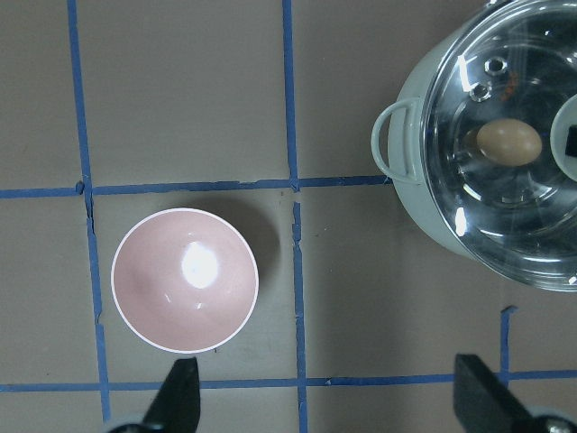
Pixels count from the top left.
* **range to the point at (416, 384) (cm):** 49.3
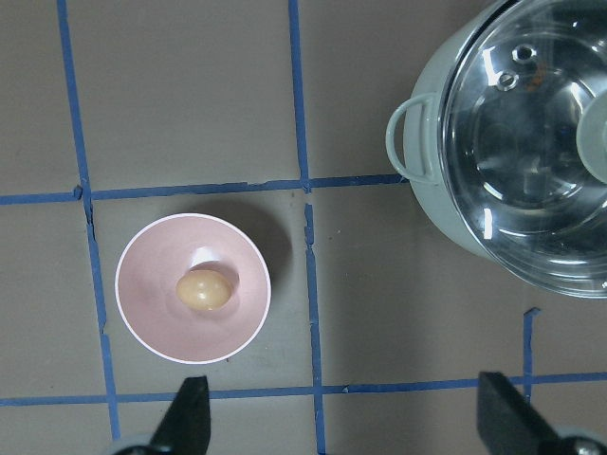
* **range to the point at (316, 31) (cm):** 45.0
